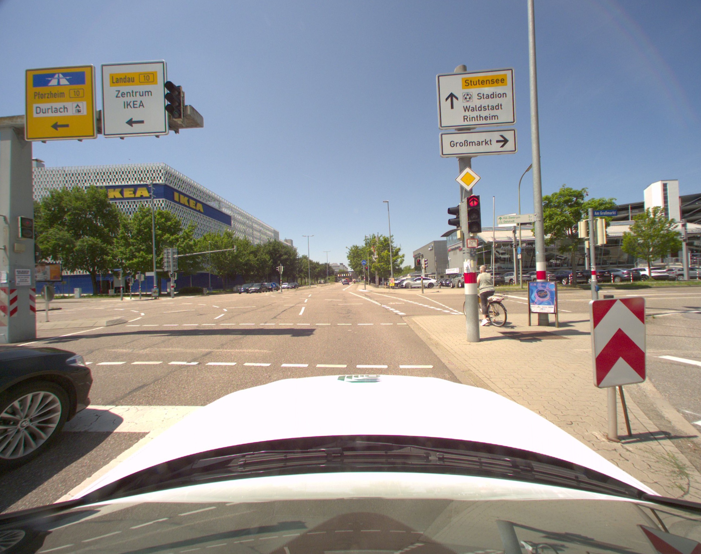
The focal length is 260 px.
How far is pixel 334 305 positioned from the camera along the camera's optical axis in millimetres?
14424

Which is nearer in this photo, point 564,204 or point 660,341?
point 660,341

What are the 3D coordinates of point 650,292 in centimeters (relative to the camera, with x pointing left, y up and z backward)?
(-1758, -99, -1561)

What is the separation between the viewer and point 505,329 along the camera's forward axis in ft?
23.1

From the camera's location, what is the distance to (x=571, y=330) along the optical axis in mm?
6844

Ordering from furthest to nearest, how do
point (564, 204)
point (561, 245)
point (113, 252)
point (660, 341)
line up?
point (113, 252), point (561, 245), point (564, 204), point (660, 341)

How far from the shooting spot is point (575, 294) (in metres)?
16.4

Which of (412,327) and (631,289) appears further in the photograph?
(631,289)

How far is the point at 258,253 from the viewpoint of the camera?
228ft

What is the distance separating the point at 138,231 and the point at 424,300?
4823 cm

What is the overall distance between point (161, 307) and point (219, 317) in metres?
9.05

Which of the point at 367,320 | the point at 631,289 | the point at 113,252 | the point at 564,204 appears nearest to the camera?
the point at 367,320

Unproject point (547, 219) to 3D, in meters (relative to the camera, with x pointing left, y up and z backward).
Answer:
(-14.52, 4.14, -19.81)

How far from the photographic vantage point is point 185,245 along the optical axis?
149ft

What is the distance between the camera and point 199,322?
9.58m

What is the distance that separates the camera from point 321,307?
13594mm

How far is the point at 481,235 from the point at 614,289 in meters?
27.2

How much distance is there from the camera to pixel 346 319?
928cm

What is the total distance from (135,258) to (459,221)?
56843 mm

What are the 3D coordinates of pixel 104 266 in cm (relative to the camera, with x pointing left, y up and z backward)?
(4297, 148, -4488)

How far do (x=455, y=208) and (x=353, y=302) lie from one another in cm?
1004

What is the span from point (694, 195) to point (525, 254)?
67663mm

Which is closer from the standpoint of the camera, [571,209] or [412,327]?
[412,327]
